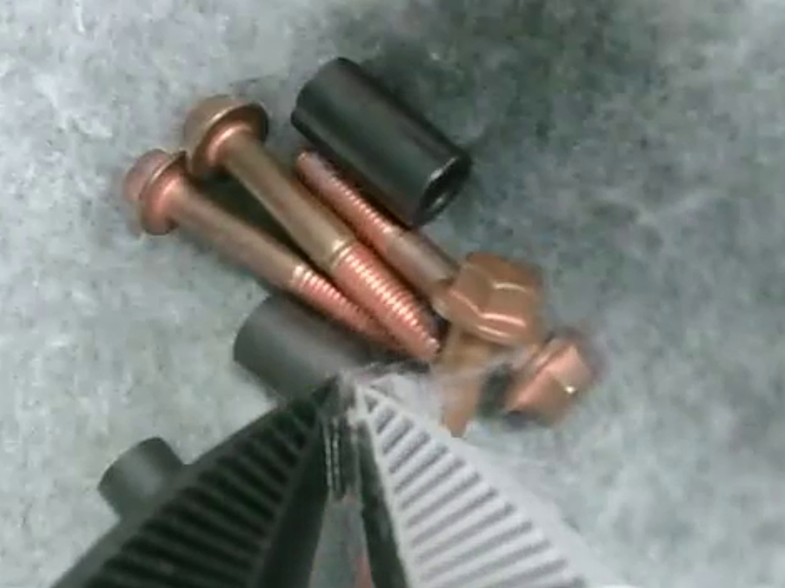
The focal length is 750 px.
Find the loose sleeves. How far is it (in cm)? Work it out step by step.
Position in the image: (379, 139)
Endpoints: (307, 81), (450, 202)
Size in pixels = √((450 − 307)² + (202 − 81)²) = 187 px
True size ≈ 3.6 cm
Depth = focal length × true size ÷ size in pixels = 750 × 3.6 ÷ 187 = 14.4 cm
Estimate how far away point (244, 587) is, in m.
0.085
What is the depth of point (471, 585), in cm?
8.2
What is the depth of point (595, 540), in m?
0.137
